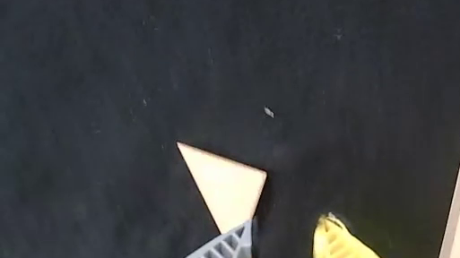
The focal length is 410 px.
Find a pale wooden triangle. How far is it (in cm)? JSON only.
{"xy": [226, 184], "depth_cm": 14.9}
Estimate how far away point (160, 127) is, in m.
0.159
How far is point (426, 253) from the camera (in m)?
0.151
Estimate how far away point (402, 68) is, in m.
0.159
